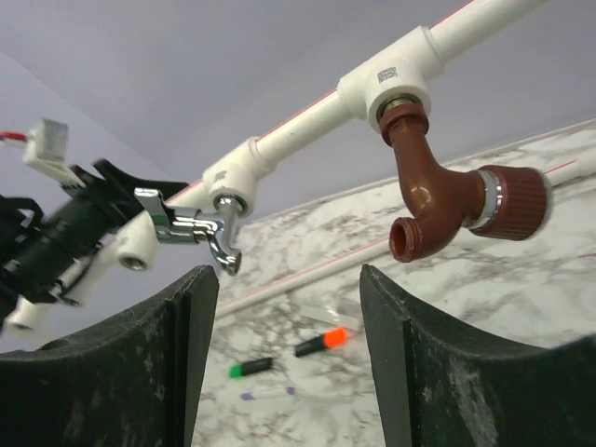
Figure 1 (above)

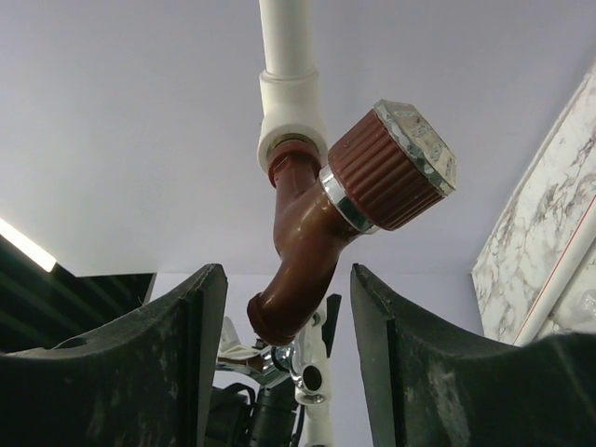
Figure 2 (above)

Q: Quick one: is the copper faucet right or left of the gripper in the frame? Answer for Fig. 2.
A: Right
